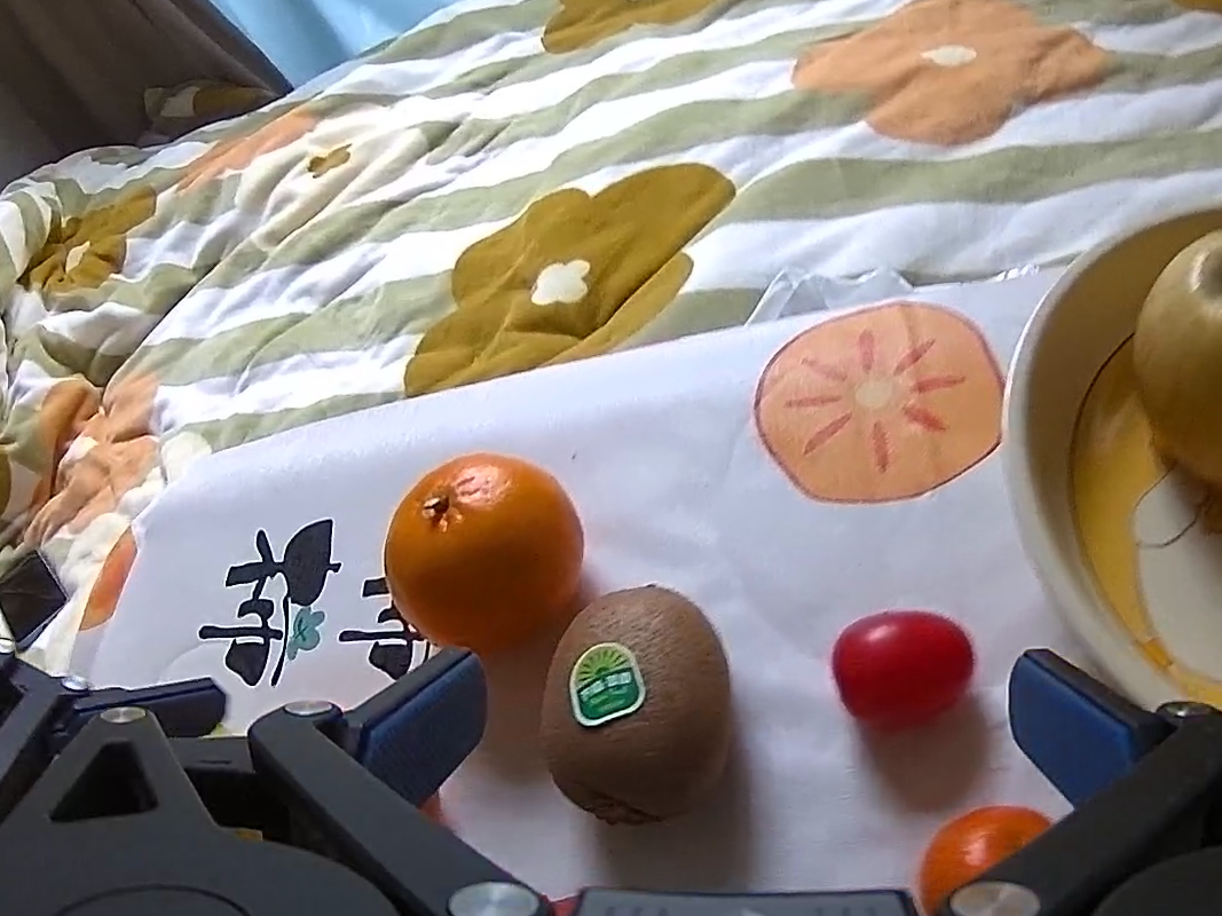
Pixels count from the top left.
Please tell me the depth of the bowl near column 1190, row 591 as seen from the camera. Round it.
The range from the camera to the bowl near column 1190, row 591 is 20 cm.
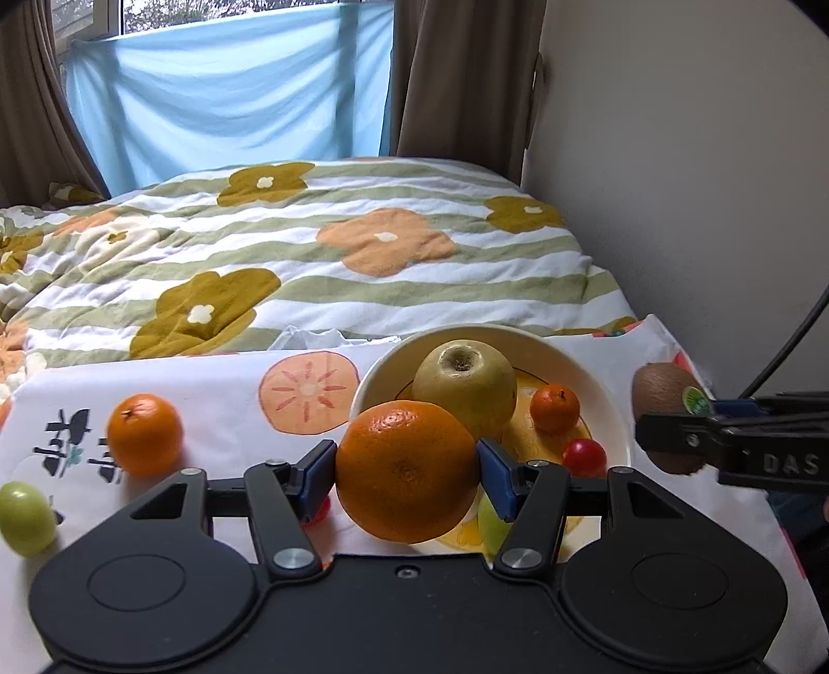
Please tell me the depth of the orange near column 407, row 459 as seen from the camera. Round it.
The range from the camera to the orange near column 407, row 459 is 12 cm.
